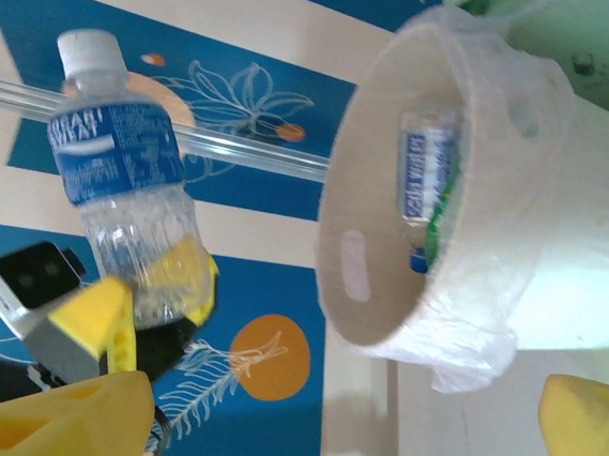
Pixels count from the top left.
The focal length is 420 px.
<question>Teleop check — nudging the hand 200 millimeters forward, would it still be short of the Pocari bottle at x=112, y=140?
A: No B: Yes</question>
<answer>A</answer>
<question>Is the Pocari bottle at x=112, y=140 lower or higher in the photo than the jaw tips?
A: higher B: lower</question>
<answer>A</answer>
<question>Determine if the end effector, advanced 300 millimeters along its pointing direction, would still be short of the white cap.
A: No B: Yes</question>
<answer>A</answer>
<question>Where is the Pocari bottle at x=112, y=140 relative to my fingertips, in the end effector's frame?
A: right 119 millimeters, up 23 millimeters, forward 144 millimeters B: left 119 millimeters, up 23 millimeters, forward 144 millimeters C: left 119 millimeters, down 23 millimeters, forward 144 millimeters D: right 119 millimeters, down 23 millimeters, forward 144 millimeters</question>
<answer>B</answer>
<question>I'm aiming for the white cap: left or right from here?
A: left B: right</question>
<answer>A</answer>
